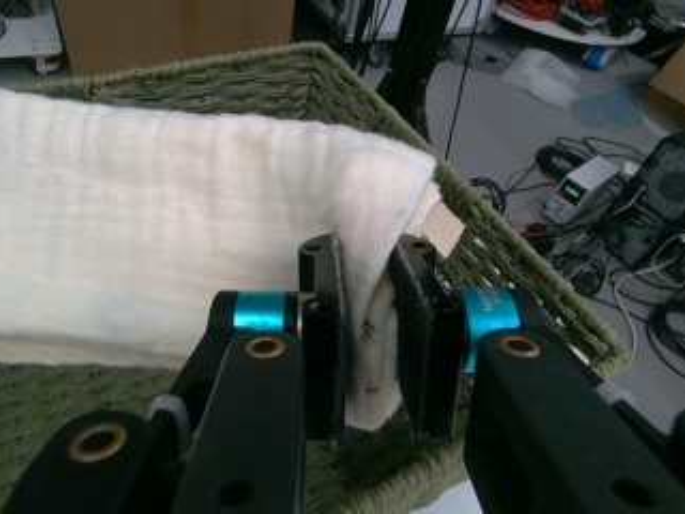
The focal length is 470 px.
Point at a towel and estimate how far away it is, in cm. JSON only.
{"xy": [127, 225], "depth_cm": 13.9}
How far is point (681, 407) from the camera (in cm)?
108.6
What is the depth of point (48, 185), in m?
0.138
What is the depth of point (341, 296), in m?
0.082
